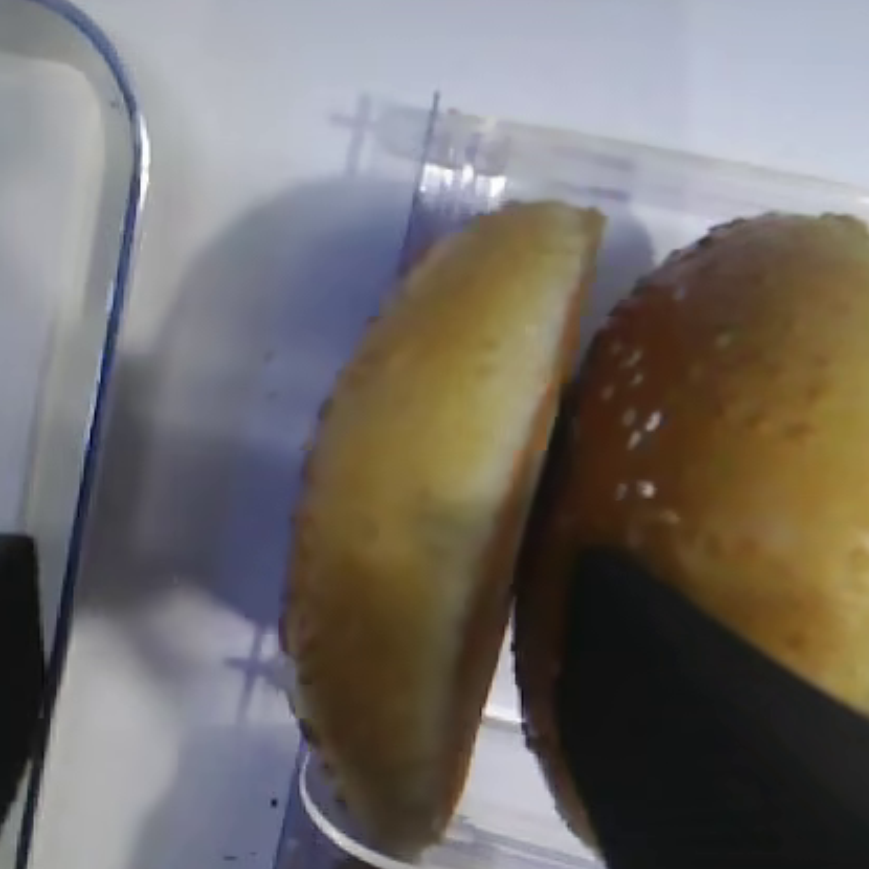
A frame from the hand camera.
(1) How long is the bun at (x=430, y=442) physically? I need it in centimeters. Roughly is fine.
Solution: ~8 cm
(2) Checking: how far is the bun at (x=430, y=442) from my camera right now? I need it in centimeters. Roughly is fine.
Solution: ~12 cm
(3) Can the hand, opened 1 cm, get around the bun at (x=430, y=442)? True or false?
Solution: false
